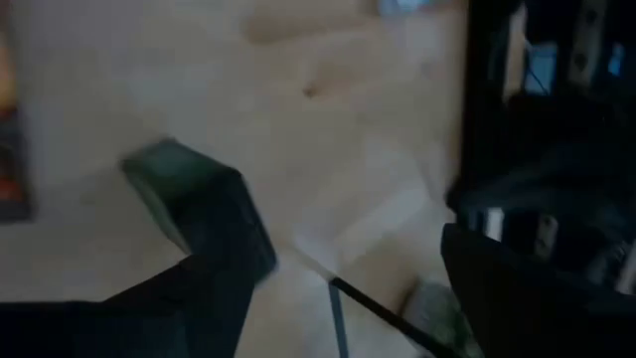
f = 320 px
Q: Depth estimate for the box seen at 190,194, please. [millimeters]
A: I'd say 120 mm.
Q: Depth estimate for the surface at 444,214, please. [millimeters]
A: I'd say 456 mm.
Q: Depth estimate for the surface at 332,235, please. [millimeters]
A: I'd say 301 mm.
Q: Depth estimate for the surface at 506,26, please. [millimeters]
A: I'd say 379 mm.
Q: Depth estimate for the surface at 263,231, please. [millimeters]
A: I'd say 145 mm.
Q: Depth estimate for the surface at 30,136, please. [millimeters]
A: I'd say 143 mm.
